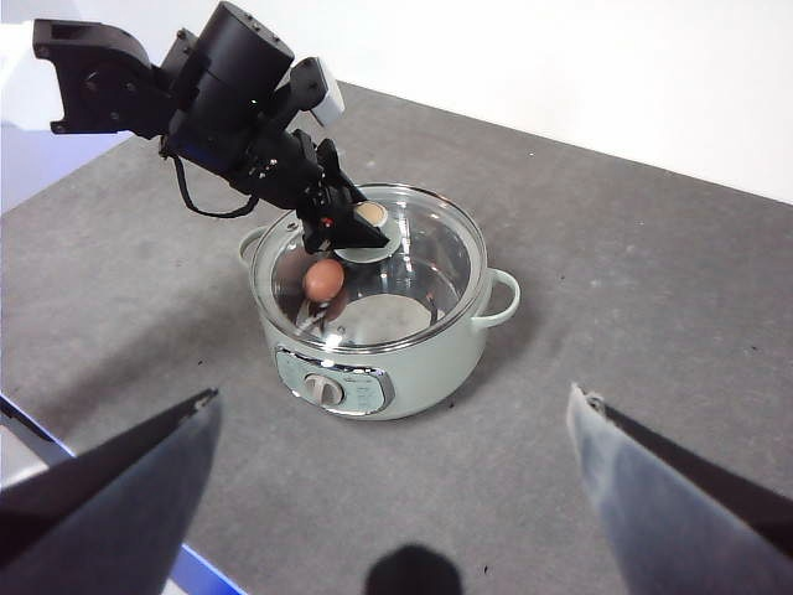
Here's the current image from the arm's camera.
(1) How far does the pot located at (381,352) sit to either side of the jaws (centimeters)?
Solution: Close to 2.1 cm to the left.
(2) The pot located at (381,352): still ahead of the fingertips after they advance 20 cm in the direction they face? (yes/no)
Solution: Yes.
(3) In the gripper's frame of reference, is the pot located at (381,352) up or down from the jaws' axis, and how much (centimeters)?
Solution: It's 15.1 cm down in the gripper's frame.
